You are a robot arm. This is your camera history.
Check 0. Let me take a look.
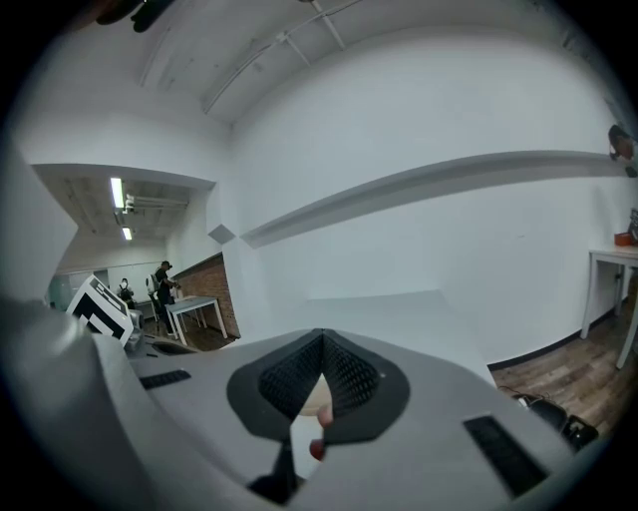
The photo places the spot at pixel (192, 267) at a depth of 2.83 metres.
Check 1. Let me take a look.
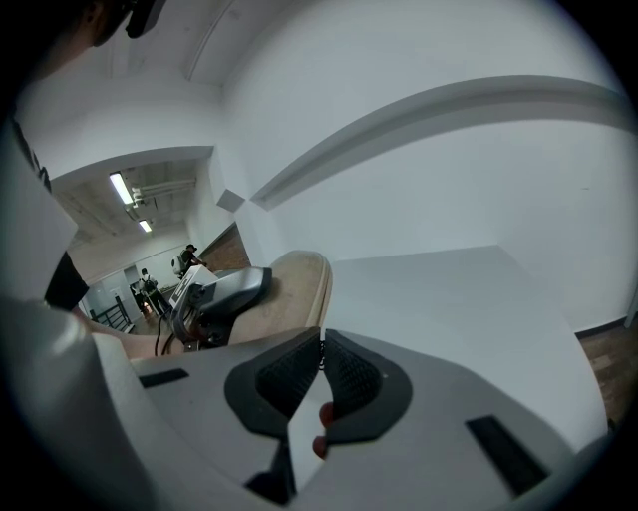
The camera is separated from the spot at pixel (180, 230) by 4.24 metres.
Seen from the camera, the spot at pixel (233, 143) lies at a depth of 1.20 metres.
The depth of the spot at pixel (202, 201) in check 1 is 2.48 metres.
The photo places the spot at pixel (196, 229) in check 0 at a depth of 2.35 metres.
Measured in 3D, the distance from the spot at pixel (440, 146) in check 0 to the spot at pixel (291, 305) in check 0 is 1.72 metres.
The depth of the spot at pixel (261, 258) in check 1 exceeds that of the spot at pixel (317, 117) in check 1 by 0.80 metres.
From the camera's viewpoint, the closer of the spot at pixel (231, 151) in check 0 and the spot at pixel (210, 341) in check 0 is the spot at pixel (231, 151) in check 0.
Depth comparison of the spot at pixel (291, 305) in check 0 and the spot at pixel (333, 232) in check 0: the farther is the spot at pixel (291, 305) in check 0.
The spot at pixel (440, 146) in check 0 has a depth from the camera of 0.63 metres.
